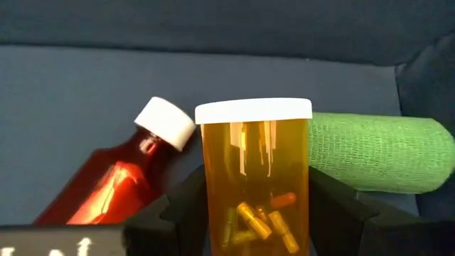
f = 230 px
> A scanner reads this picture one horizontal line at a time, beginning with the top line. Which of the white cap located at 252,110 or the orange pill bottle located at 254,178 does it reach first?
the white cap
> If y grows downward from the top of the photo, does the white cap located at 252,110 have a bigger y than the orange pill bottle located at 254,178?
no
